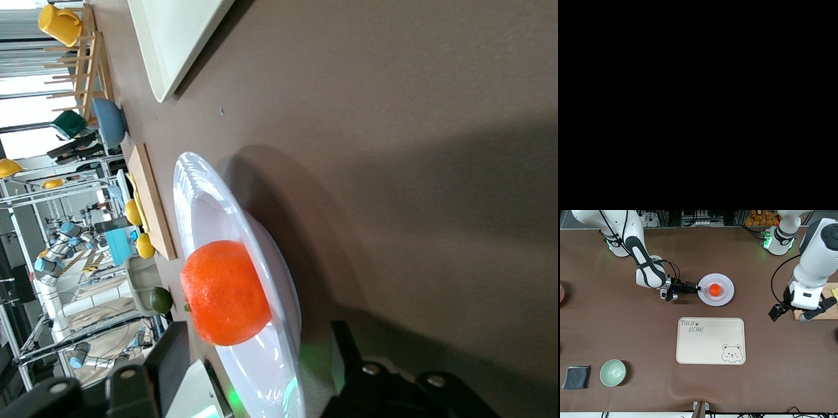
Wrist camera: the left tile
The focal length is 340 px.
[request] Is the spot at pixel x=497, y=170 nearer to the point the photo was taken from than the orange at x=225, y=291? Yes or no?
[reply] Yes
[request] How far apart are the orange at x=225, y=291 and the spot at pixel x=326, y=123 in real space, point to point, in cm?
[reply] About 12.0 centimetres
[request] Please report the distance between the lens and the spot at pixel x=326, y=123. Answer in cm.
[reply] About 14.8 centimetres
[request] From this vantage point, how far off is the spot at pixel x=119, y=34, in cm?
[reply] About 58.9 centimetres
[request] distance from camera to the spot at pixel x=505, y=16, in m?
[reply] About 0.078 metres
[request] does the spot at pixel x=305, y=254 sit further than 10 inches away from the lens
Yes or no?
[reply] No
